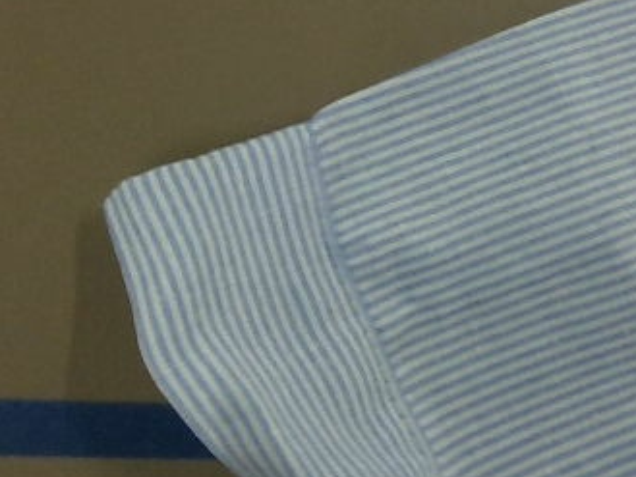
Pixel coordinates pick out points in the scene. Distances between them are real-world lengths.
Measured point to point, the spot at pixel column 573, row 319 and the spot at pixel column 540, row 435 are 23 millimeters apart.
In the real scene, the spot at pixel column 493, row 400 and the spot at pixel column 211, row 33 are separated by 90 millimeters, point to point.
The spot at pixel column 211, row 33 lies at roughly 173 millimeters from the camera.
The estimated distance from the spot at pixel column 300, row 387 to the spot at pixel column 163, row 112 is 58 millimeters.
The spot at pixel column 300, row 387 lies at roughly 163 millimeters from the camera.
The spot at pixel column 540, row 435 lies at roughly 176 millimeters from the camera.
